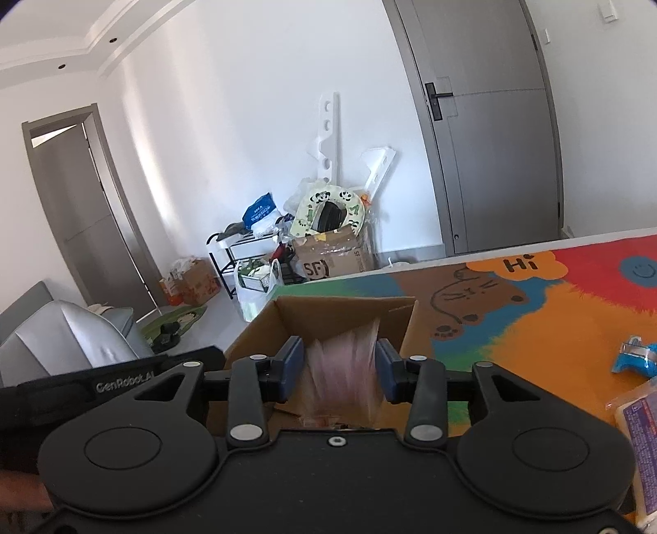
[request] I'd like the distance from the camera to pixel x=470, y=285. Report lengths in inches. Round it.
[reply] about 16 in
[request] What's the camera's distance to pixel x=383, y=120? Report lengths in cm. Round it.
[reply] about 163 cm
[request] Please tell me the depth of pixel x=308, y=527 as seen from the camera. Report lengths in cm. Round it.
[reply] about 3 cm
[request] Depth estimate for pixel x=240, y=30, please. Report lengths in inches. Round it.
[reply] about 58 in
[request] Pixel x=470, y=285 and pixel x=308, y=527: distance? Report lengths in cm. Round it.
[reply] about 43 cm
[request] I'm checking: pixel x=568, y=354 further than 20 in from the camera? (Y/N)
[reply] N
